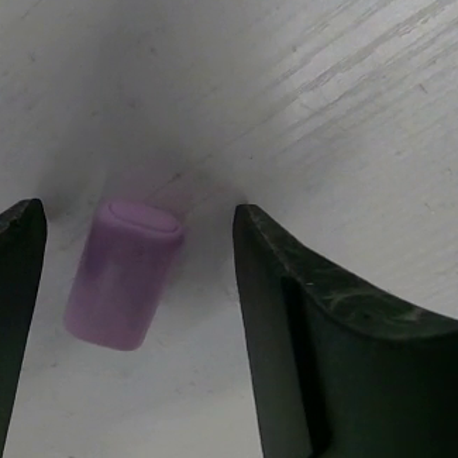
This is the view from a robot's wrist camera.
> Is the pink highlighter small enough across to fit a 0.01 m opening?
Nope.
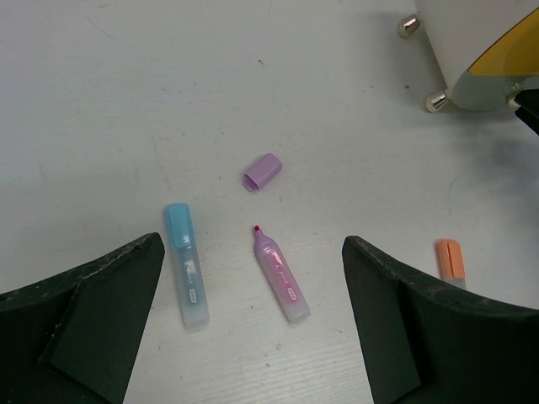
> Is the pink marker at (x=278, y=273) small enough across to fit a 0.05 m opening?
Yep.
